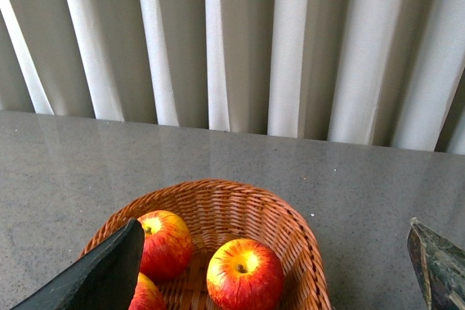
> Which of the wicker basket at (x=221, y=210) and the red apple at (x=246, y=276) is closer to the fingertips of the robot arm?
the red apple
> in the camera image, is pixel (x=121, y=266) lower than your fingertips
yes
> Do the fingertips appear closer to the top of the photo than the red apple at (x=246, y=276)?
yes
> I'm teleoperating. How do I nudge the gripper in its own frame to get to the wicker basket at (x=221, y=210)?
3.7 cm to the left, then 19.5 cm down, then 25.5 cm forward
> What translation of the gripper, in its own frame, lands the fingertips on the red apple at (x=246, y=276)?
0.6 cm to the left, then 15.8 cm down, then 11.7 cm forward
